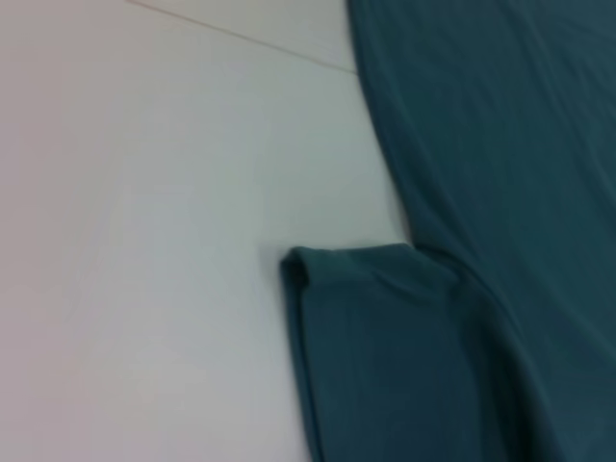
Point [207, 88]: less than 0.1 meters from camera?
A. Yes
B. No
B
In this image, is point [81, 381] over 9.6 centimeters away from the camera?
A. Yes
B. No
A
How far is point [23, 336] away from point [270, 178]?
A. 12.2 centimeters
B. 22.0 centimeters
A
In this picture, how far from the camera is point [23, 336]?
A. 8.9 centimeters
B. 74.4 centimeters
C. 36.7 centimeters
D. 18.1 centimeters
D
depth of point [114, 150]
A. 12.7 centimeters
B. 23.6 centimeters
B
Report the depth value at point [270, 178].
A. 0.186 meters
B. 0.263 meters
B
